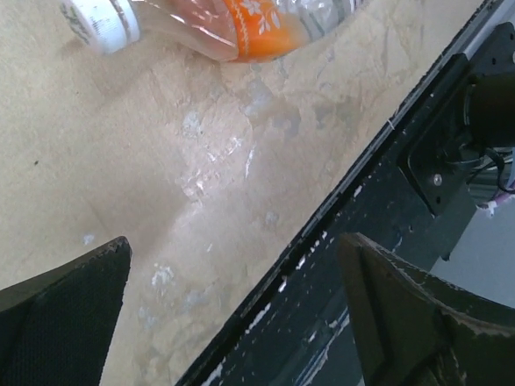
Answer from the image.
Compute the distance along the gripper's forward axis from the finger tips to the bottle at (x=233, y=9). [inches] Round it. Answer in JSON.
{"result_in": 4}
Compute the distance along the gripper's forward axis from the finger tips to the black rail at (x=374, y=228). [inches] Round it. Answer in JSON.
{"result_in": 3}
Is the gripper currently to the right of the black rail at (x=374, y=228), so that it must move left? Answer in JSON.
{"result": false}
